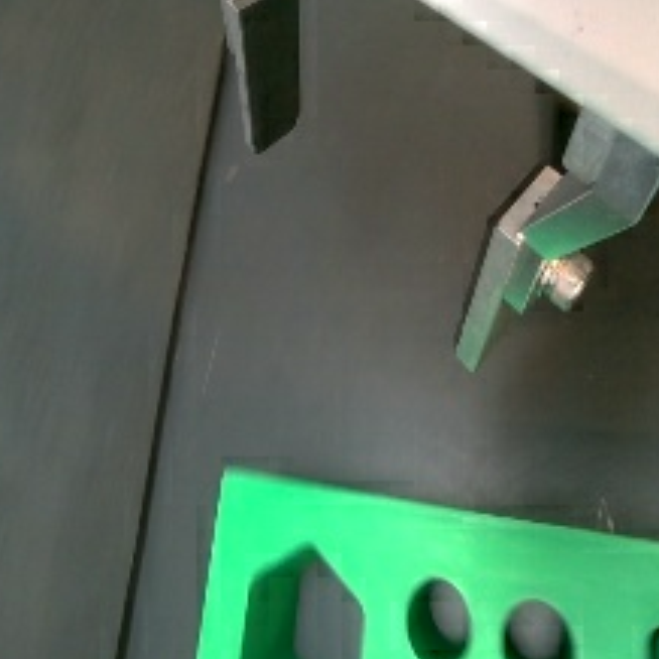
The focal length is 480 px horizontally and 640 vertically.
the spot at pixel (22, 204) z-depth (cm) = 25.6
the spot at pixel (80, 237) to the spot at pixel (464, 161) straight line (cm) = 21.6
farthest of the spot at pixel (403, 436) and the spot at pixel (80, 237) = spot at pixel (80, 237)
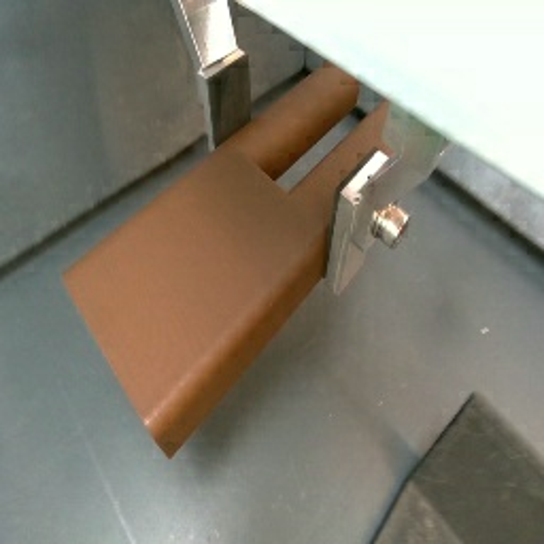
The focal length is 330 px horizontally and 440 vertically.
the spot at pixel (30, 483) z-depth (cm) = 14.7
the spot at pixel (30, 483) to the spot at pixel (287, 60) straight line (cm) = 27.4
farthest of the spot at pixel (279, 304) and the spot at pixel (287, 60) = spot at pixel (287, 60)
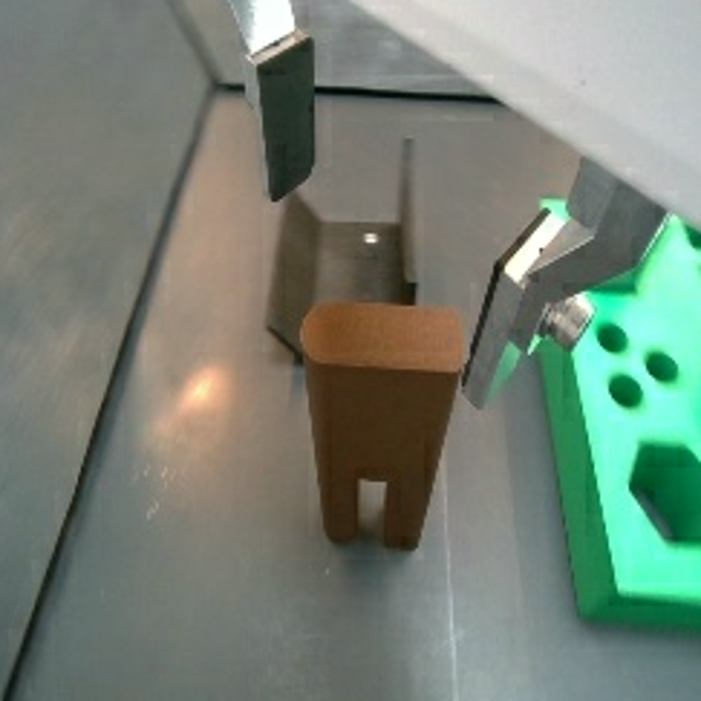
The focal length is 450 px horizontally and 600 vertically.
the spot at pixel (220, 243) z-depth (cm) = 41.5
the spot at pixel (535, 523) to the spot at pixel (324, 67) straight line (cm) = 42.6
farthest of the spot at pixel (535, 523) and the spot at pixel (670, 243) = spot at pixel (670, 243)
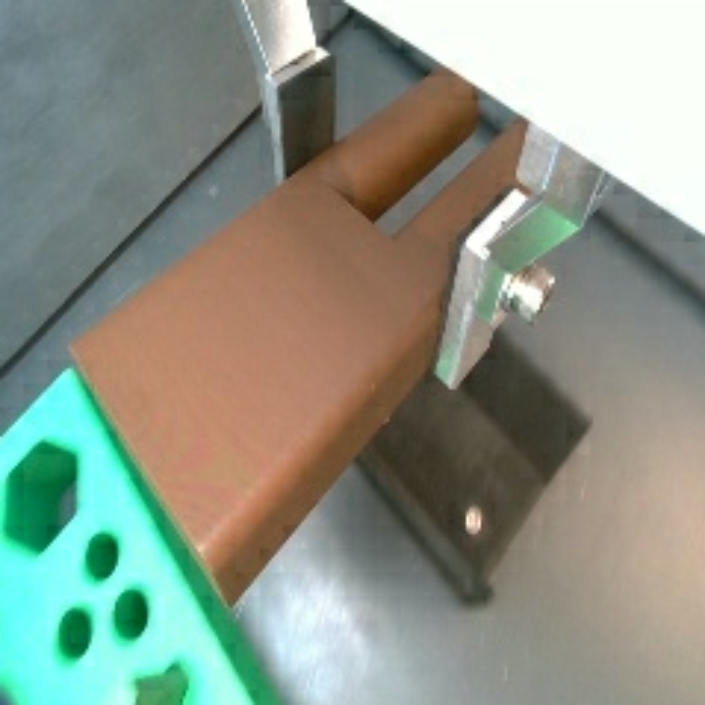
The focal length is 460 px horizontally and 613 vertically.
the spot at pixel (396, 308) z-depth (cm) = 12.5
the spot at pixel (623, 346) to the spot at pixel (287, 266) straight line (cm) = 27.6
farthest of the spot at pixel (16, 538) and the spot at pixel (287, 266) = spot at pixel (16, 538)
